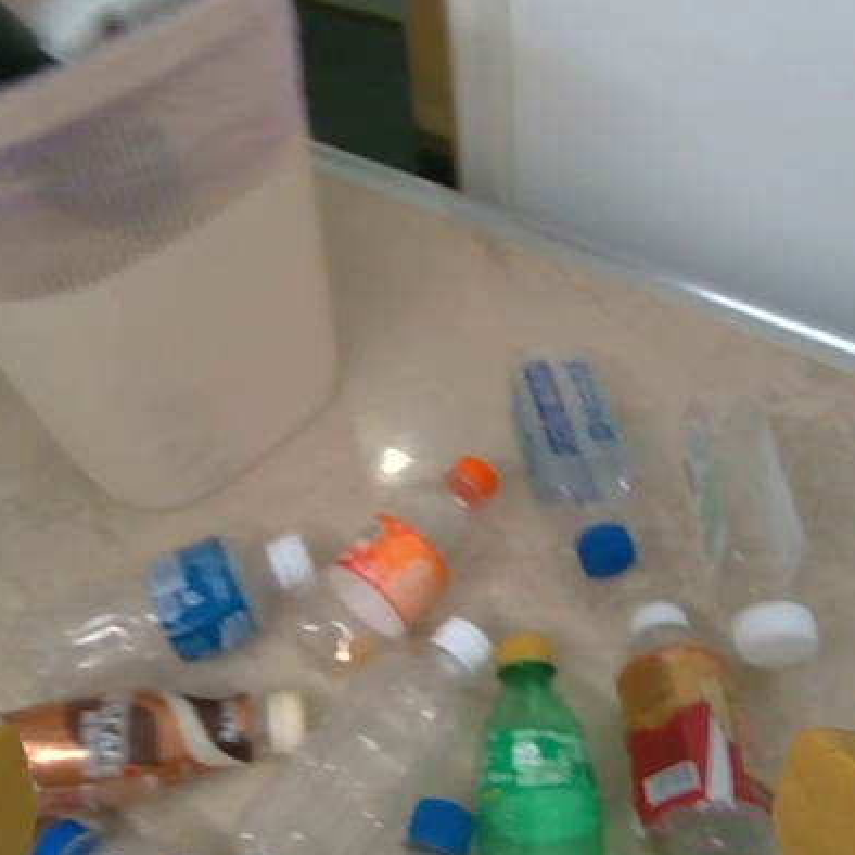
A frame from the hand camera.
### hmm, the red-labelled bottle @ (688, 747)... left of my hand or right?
right

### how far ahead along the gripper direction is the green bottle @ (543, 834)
approx. 19.2 centimetres

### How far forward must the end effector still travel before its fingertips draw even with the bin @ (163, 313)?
approx. 37.9 centimetres

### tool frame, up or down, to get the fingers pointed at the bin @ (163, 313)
down

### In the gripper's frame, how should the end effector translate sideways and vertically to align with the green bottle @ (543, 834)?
right 6.2 centimetres / down 24.3 centimetres

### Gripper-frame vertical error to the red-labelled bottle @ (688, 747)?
down 21.1 centimetres

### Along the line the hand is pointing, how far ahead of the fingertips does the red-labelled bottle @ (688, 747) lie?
approx. 21.3 centimetres

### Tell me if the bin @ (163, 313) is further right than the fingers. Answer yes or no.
no

